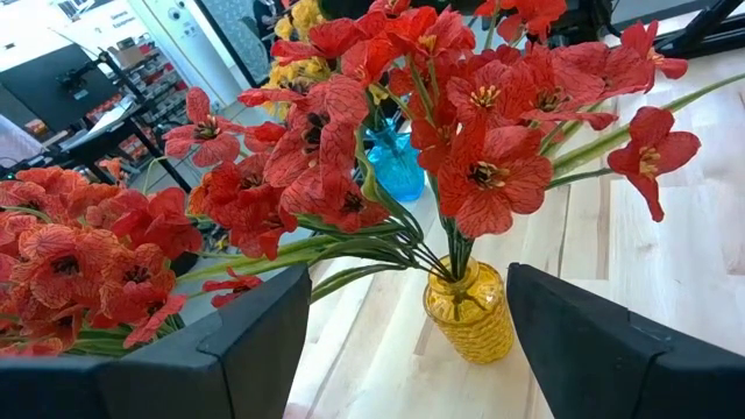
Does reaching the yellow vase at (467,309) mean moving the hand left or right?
Right, I think.

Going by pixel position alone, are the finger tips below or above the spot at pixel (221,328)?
The finger tips appear above the spot at pixel (221,328) in the photo.

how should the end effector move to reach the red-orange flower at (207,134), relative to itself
7.9 centimetres left, 3.3 centimetres up and 5.7 centimetres forward to get there.

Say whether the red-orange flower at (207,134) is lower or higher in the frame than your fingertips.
In the frame, the red-orange flower at (207,134) appears higher than the fingertips.

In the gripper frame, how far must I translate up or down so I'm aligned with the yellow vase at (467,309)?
12.7 centimetres down.

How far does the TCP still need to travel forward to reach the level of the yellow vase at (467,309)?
17.2 centimetres from the fingertips.

